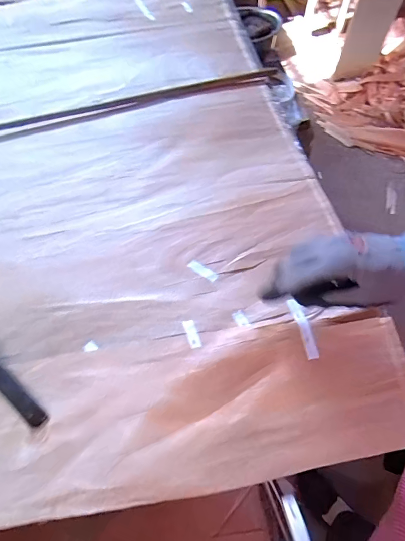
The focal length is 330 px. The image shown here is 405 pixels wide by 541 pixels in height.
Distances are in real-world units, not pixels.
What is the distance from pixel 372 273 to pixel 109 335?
0.313 meters

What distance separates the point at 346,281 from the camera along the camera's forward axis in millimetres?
316

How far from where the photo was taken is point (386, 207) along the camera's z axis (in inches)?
58.58

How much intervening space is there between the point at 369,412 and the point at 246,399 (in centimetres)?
13.9

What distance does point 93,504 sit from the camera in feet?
1.167

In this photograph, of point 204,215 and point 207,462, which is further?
point 204,215

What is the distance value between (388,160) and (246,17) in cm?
104.2

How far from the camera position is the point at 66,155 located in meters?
0.604

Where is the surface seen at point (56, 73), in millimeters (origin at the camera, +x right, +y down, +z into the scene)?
(-335, -452, 749)

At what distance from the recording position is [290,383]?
38.7cm

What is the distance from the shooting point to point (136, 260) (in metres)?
0.479

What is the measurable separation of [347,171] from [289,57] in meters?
1.056

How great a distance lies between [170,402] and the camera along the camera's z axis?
382mm

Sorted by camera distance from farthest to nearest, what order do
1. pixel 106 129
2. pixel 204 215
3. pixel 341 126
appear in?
pixel 341 126, pixel 106 129, pixel 204 215

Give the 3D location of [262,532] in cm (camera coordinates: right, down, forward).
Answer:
(15.7, 68.1, 85.0)

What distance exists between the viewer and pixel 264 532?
2.794 feet

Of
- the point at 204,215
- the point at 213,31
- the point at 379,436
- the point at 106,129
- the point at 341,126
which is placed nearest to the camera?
the point at 379,436

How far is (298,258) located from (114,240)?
28.4 centimetres

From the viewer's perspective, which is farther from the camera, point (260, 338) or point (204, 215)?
point (204, 215)

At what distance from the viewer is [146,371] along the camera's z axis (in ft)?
1.302

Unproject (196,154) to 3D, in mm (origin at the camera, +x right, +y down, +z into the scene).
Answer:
(-11, -208, 588)

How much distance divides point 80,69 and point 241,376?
2.471 feet

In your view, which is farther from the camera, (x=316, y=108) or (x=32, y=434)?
(x=316, y=108)
